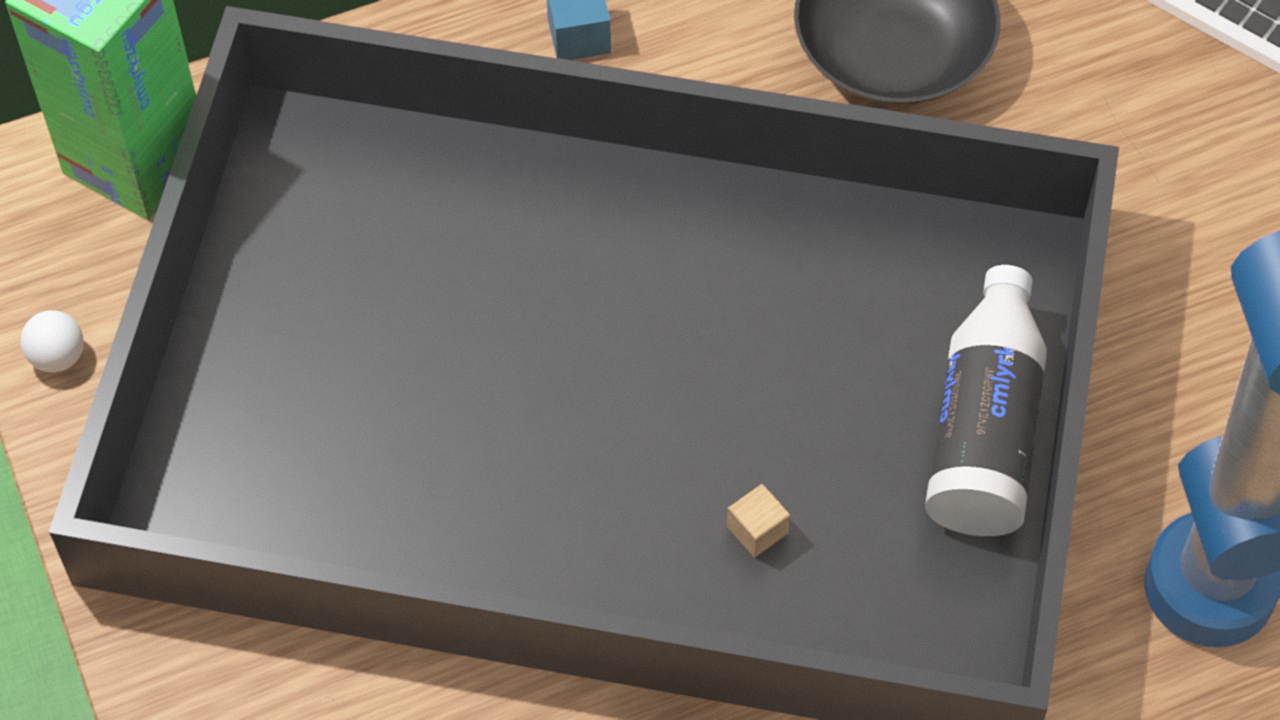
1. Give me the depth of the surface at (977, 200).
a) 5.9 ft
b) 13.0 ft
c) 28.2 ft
a
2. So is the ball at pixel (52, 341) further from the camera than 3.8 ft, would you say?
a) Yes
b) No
a
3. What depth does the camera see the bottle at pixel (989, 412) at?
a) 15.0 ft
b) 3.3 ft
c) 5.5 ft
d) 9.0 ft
c
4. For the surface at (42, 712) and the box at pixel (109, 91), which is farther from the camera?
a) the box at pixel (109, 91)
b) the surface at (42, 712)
b
